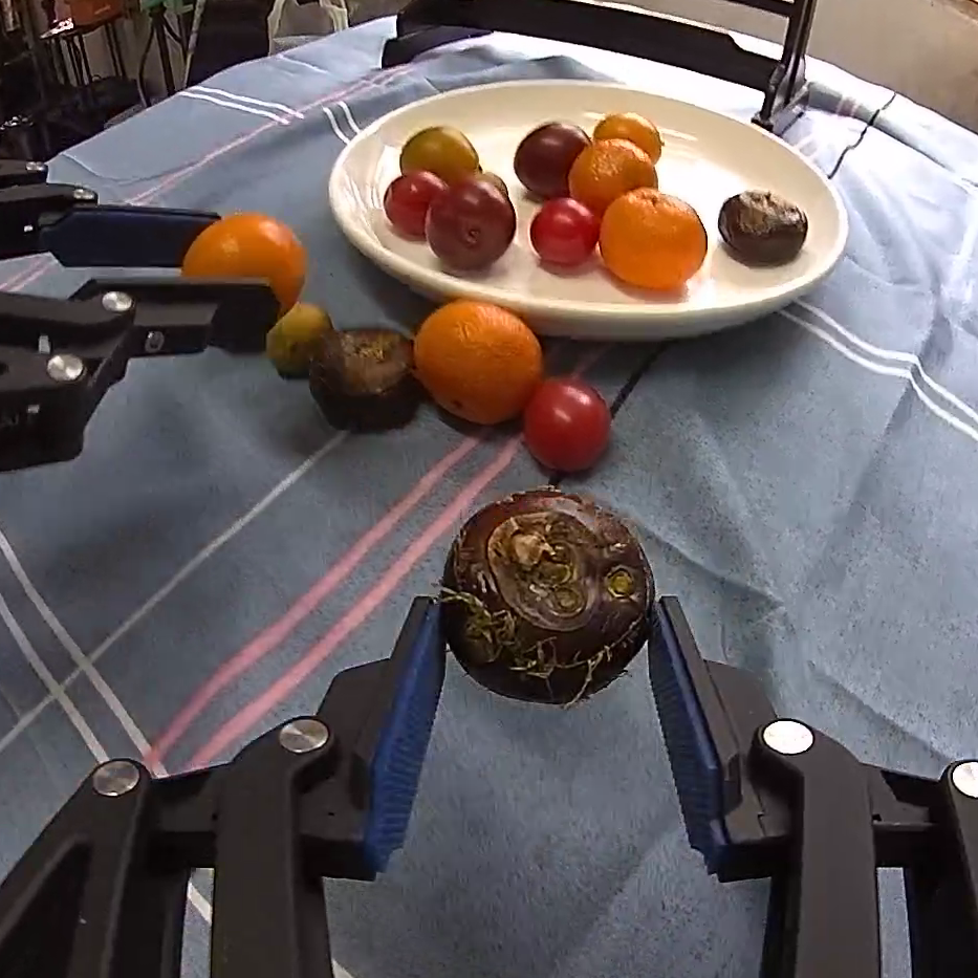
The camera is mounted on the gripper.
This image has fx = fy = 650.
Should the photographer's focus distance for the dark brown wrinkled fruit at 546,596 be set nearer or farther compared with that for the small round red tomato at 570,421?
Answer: nearer
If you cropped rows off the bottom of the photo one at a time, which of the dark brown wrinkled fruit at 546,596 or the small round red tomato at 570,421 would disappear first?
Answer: the dark brown wrinkled fruit
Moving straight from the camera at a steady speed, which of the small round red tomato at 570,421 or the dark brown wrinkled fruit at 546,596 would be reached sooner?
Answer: the dark brown wrinkled fruit
